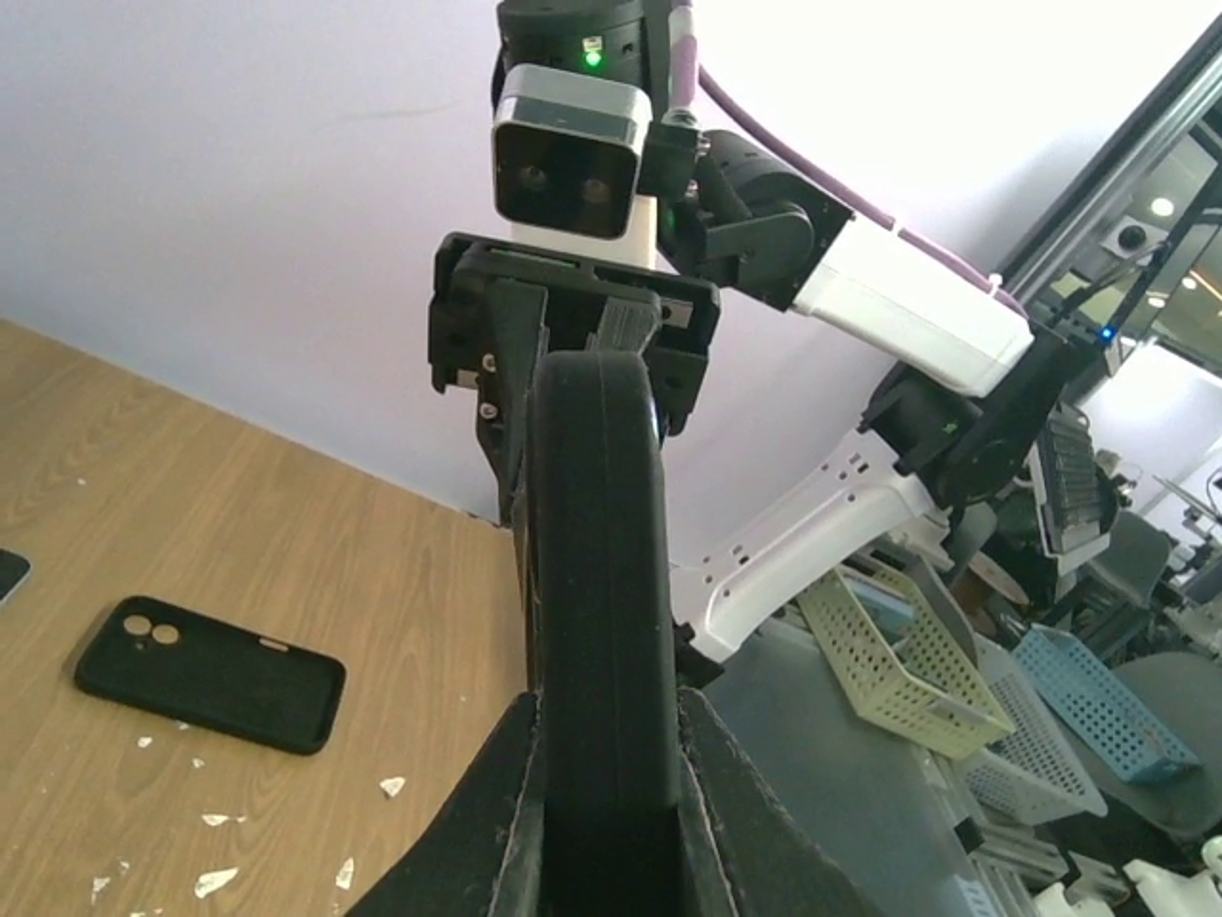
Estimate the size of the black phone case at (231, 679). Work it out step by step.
Actual size: about 15.1 cm
Endpoints: (96, 638), (336, 712)
Size in pixels = sqrt((336 - 96)^2 + (712 - 638)^2) = 251 px
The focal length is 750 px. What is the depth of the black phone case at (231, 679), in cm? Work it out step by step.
Depth = focal length * actual size / size in pixels = 750 * 15.1 / 251 = 45.1 cm
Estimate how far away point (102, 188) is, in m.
0.651
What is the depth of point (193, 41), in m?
0.604
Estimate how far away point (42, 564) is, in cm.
47.7
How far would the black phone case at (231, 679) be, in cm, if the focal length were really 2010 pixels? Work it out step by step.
Depth = focal length * actual size / size in pixels = 2010 * 15.1 / 251 = 120.9 cm
